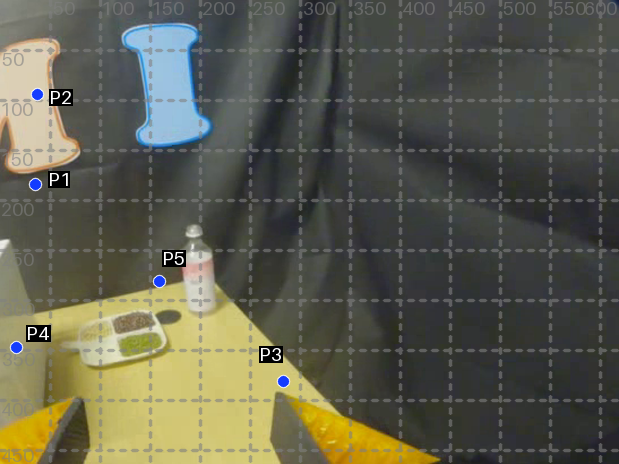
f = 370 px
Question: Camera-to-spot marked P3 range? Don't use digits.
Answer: Forty-nine centimetres.

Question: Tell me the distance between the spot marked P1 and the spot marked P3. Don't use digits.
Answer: Sixty-one centimetres.

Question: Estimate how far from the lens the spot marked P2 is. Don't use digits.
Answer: Forty-nine centimetres.

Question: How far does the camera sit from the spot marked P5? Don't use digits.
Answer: Seventy-six centimetres.

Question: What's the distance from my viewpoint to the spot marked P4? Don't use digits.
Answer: Thirty-two centimetres.

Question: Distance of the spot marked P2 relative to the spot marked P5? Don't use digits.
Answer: Fifty-three centimetres.

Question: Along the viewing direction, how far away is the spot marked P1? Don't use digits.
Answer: Fifty-four centimetres.

